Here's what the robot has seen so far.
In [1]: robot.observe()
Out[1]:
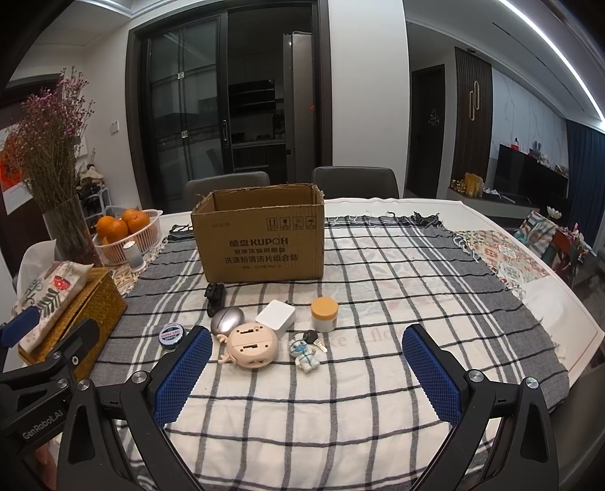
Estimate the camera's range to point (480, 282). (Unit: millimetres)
~409 mm.

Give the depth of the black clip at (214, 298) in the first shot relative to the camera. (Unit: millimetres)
~365 mm.

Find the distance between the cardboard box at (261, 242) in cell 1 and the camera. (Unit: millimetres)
~392 mm.

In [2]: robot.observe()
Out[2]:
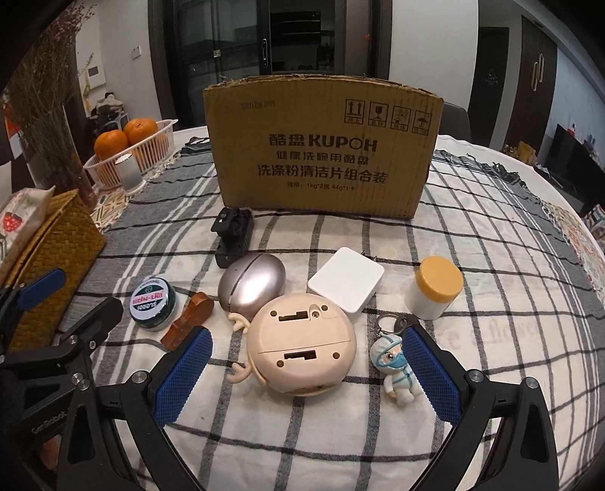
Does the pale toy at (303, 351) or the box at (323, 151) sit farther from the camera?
The box.

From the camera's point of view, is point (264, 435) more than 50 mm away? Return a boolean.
True

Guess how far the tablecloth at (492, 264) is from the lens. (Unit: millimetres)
~211 mm.

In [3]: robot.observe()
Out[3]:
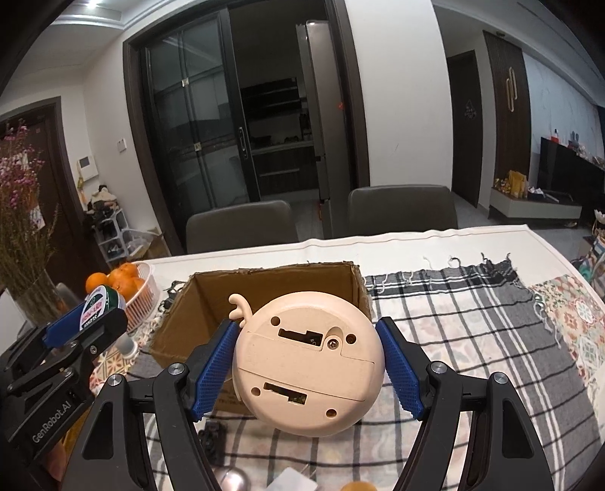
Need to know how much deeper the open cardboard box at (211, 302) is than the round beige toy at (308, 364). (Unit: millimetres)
~248 mm.

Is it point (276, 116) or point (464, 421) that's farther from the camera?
Point (276, 116).

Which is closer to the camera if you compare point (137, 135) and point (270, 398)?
Point (270, 398).

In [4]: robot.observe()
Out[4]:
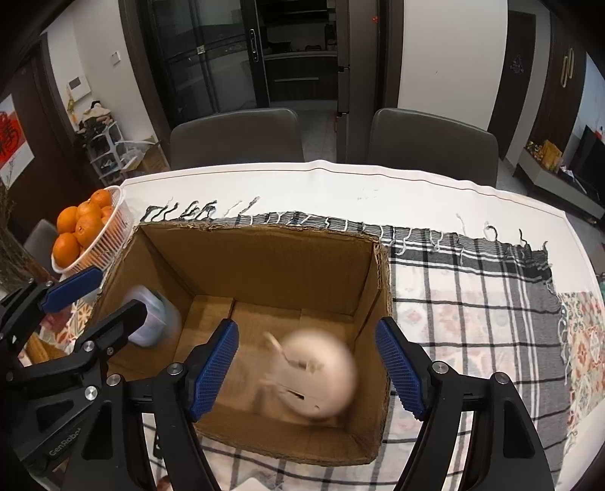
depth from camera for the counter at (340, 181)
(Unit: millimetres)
~436 mm.

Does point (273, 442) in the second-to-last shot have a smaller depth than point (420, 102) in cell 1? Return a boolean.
True

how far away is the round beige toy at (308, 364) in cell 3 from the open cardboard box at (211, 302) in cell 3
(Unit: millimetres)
~289 mm.

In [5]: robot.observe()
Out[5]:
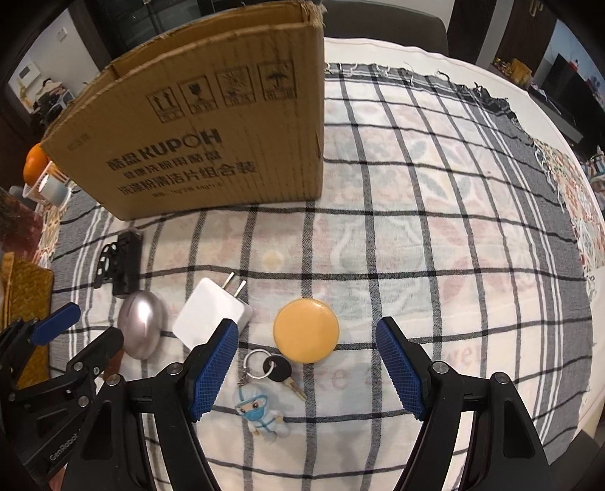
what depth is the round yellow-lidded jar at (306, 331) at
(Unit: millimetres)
~133 mm.

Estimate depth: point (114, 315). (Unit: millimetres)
~179 mm.

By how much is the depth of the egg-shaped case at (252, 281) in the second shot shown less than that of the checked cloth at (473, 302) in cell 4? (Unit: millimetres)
103 mm.

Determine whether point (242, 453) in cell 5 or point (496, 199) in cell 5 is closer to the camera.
Point (242, 453) in cell 5.

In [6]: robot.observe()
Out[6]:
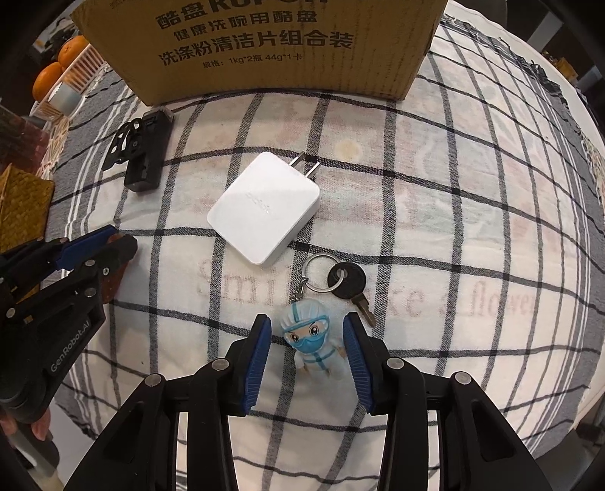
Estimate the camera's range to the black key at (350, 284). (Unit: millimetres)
~128 mm.

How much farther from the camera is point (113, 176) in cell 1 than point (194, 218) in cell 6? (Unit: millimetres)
1206 mm.

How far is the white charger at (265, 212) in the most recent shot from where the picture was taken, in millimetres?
~118 mm.

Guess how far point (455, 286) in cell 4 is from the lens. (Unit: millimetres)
~289 mm.

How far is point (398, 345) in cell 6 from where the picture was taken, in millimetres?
~131 mm.

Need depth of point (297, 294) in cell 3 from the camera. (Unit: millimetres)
~106 mm.

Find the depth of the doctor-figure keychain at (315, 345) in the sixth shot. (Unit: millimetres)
~107 mm.

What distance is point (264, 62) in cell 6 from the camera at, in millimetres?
~113 mm.

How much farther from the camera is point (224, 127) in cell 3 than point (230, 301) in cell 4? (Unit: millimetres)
977 mm.

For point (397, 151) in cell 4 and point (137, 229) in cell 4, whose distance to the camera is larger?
Point (397, 151) in cell 4.

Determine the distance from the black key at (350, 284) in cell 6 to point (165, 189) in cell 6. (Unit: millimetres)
~147 mm.

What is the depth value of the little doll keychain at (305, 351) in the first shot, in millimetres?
~290 mm.

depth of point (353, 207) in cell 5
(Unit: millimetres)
~200 mm.

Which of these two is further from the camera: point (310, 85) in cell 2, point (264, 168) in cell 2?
Point (264, 168) in cell 2.

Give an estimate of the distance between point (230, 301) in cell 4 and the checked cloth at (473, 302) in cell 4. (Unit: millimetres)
~340 mm.

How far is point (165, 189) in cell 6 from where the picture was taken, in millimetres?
~146 mm.

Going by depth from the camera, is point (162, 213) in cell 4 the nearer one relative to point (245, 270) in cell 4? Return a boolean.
False

